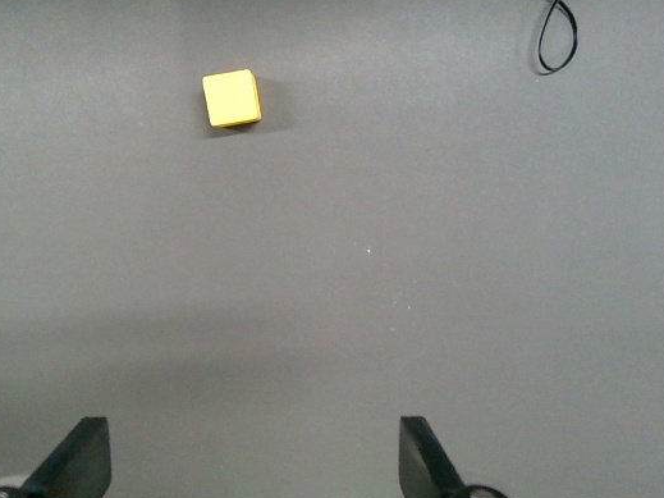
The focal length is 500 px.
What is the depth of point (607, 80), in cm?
53.1
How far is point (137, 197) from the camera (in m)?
0.583
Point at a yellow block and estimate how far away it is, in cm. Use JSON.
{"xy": [230, 99], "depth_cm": 50.6}
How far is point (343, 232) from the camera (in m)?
0.580
